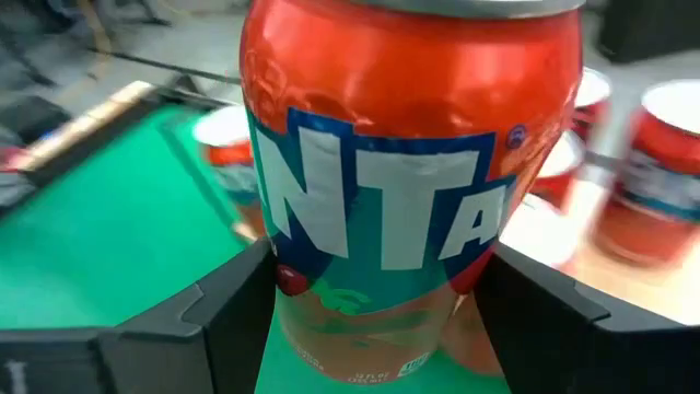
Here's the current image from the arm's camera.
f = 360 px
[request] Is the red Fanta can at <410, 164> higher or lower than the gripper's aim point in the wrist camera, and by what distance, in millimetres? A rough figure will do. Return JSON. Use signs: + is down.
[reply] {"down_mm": -41}
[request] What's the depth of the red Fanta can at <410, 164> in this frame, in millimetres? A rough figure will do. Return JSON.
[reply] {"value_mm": 56}
